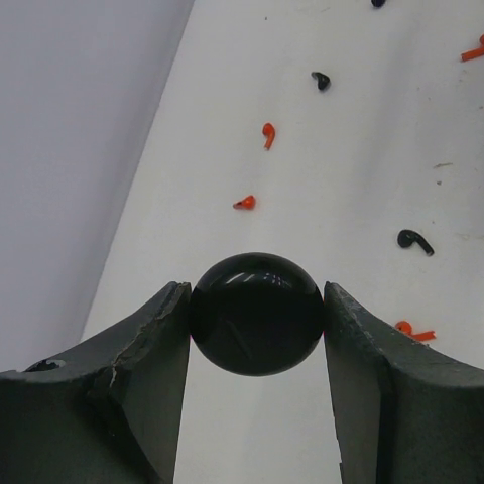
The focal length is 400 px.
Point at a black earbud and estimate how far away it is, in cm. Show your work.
Location: (406, 237)
Edge pixels: (397, 236), (430, 246)
Span in the image = √((430 − 397)² + (246 − 236)²) = 34 px
True span ≈ 2.8 cm
Distance = focal length × true span / span in the image = 400 × 2.8 / 34 = 32.9 cm
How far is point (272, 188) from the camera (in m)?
0.453
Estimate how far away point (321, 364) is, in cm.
36.5
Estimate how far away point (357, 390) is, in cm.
9.6
